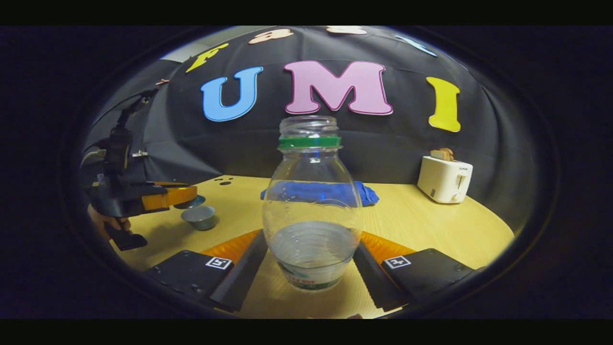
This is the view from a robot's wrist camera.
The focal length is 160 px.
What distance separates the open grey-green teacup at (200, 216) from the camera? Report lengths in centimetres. 26.6
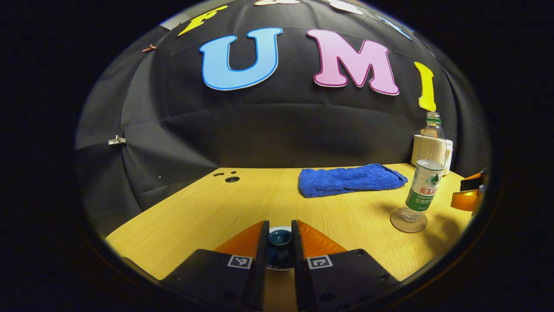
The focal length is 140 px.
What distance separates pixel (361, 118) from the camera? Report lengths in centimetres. 40.9
